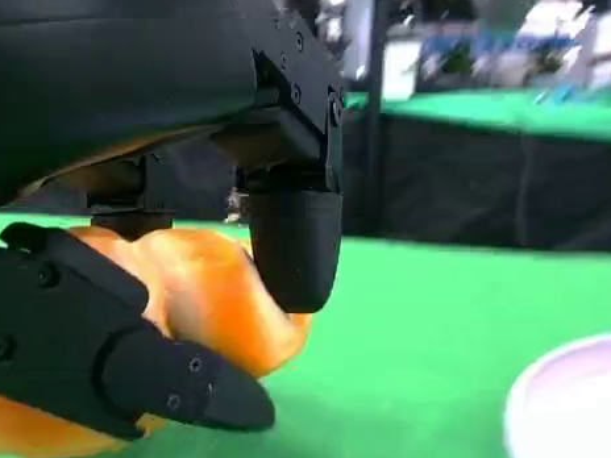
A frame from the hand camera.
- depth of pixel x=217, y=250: 6 inches
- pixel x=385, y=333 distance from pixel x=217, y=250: 6 inches
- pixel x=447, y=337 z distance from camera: 11 inches
